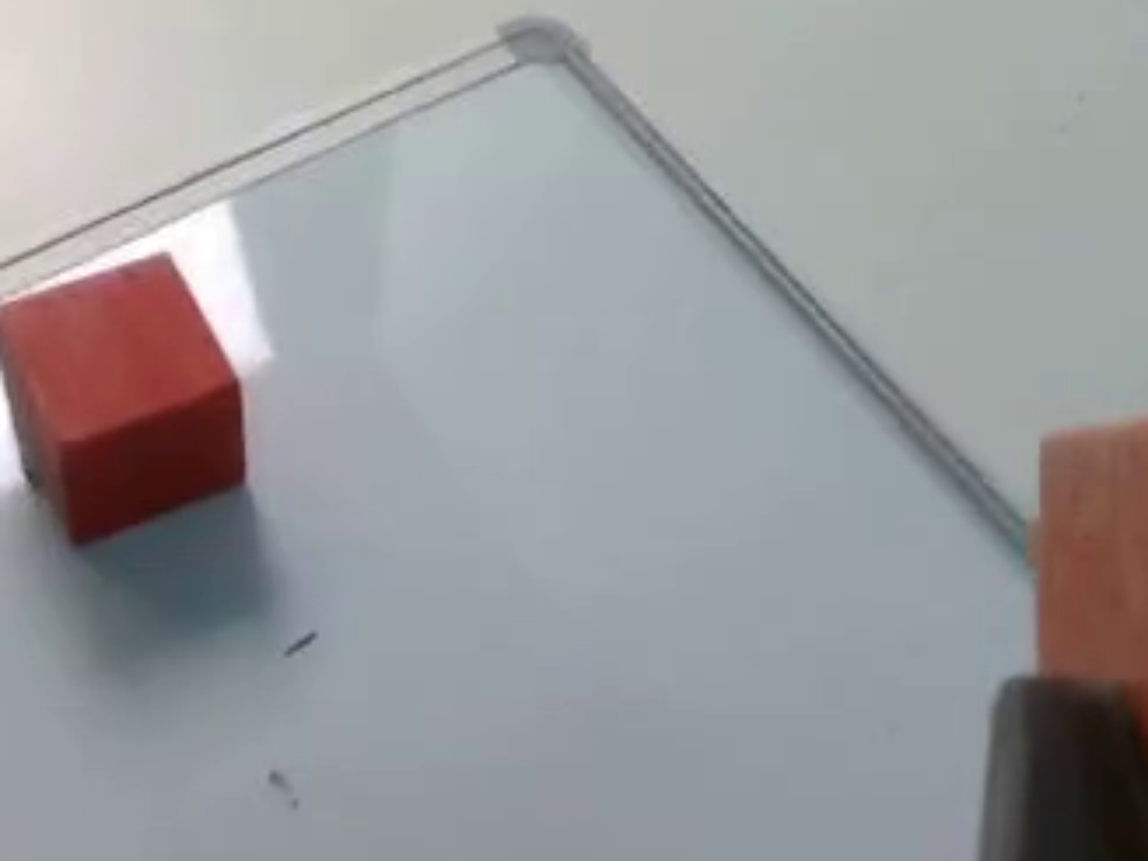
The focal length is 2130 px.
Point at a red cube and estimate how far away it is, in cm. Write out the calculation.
Position in the image: (110, 358)
Endpoints: (83, 280), (160, 512)
Size in pixels = sqrt((160 - 83)^2 + (512 - 280)^2) = 244 px
Real size: about 6.7 cm
Depth = focal length * real size / size in pixels = 2130 * 6.7 / 244 = 58.5 cm
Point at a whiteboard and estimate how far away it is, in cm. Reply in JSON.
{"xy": [554, 712], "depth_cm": 57.4}
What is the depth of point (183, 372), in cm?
55.7
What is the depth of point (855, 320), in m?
0.68
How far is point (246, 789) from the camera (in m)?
0.55
